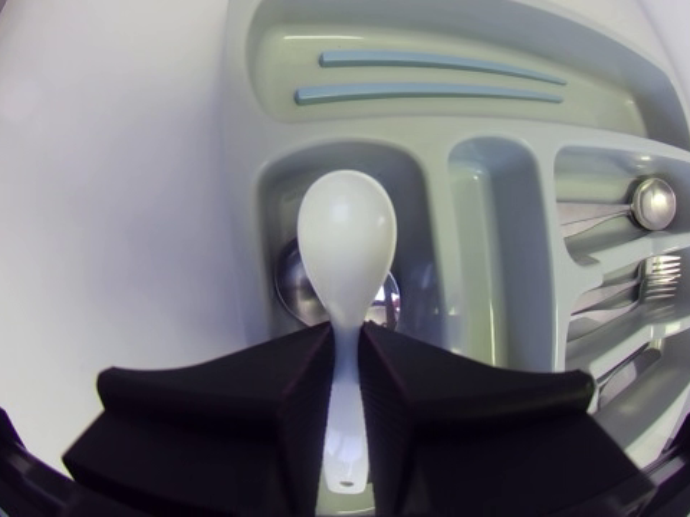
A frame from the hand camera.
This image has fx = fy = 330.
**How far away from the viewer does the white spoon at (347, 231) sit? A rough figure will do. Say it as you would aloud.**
ten centimetres

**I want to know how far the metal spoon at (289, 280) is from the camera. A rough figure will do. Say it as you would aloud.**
twelve centimetres

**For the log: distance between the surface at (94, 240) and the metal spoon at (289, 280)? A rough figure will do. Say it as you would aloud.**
ten centimetres

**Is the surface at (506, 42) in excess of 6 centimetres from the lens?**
yep

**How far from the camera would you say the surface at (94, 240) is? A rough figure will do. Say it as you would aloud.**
twelve centimetres

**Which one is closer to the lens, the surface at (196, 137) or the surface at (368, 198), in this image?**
the surface at (368, 198)

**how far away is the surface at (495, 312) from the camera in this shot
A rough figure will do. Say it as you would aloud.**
fourteen centimetres

